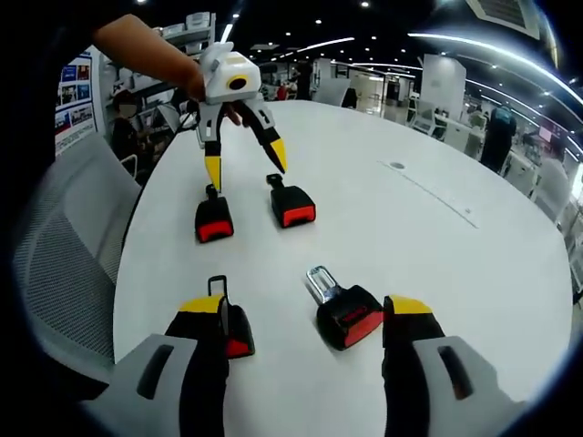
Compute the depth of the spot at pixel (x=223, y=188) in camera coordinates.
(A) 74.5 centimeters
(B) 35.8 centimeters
B
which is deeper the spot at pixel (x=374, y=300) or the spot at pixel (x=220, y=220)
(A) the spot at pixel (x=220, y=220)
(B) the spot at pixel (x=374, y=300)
A
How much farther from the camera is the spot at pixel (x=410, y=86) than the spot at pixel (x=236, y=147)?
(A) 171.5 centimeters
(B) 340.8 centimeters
B
